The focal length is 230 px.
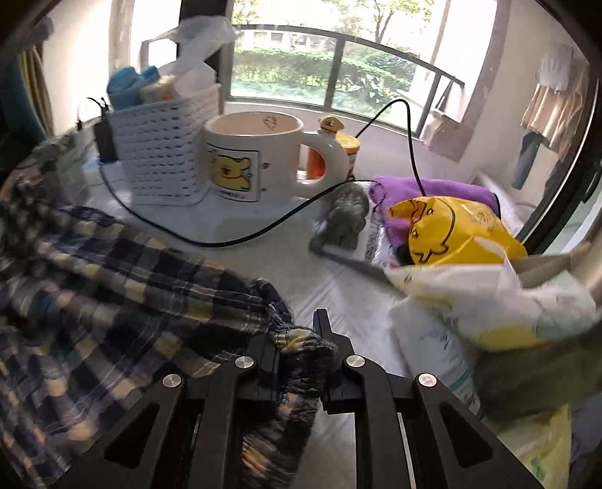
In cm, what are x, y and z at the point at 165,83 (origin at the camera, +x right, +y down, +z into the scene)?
(-11.3, -13.9, 13.8)

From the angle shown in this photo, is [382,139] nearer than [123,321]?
No

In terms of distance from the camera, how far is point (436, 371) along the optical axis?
11.1 centimetres

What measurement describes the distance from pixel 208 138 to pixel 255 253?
11.2 cm

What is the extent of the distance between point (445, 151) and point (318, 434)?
201.7 centimetres

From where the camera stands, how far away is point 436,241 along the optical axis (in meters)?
0.148

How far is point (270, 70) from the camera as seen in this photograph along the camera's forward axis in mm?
1382

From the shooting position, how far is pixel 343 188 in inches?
7.92

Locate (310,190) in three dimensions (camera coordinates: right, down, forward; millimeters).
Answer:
(10, -54, 229)

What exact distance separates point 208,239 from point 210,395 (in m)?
0.154

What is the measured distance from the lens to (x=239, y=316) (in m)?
0.130

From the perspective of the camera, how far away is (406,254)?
0.182m

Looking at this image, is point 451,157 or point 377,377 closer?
point 377,377

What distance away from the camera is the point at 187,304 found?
12.4 centimetres

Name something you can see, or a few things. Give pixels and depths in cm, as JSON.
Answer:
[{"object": "pants", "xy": [111, 286], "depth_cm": 11.5}, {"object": "white basket", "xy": [160, 149], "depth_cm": 17.5}]

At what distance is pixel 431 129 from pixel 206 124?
1870mm

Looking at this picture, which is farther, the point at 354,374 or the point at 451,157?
the point at 451,157

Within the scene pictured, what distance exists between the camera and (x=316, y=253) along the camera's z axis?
196 mm
